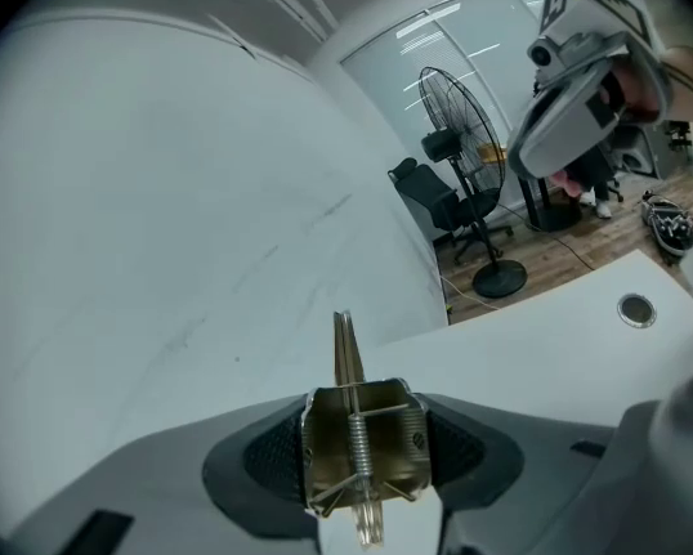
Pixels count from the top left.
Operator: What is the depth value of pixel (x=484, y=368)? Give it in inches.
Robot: 9
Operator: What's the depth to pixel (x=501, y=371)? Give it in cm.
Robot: 21
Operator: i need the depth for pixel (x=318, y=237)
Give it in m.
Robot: 0.45
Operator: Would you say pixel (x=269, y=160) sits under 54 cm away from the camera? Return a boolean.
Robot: True
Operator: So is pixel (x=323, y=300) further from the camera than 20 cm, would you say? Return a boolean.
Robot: True
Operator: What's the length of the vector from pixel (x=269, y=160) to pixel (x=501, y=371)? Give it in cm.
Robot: 62
